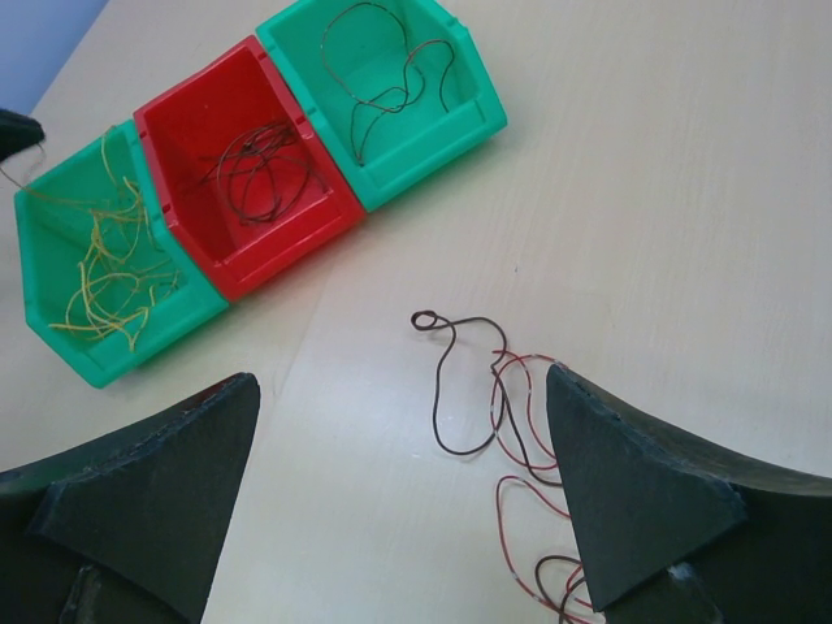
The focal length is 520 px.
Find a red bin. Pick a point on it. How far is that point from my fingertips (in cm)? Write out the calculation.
Where the fingertips would meet: at (400, 382), depth ≈ 14.9 cm
Red bin: at (221, 189), depth ≈ 45.3 cm
Forward = object depth − fingertip depth = 45.3 − 14.9 = 30.4 cm
Right of the fingertips ≈ -16.9 cm
Down from the fingertips ≈ -13.1 cm
Distance = √(forward² + right² + down²) = √(30.4² + (-16.9)² + (-13.1)²) = 37.2 cm
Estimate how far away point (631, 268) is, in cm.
32.1
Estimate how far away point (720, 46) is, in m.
0.366
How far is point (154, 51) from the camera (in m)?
0.598
